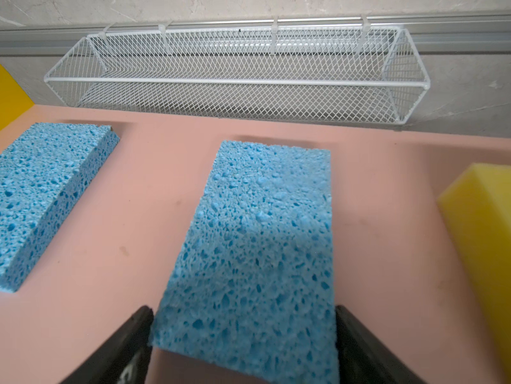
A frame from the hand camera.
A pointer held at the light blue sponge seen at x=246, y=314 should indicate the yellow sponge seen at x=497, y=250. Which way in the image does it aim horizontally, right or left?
right
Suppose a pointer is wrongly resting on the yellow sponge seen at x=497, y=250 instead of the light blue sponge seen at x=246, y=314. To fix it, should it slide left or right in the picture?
left
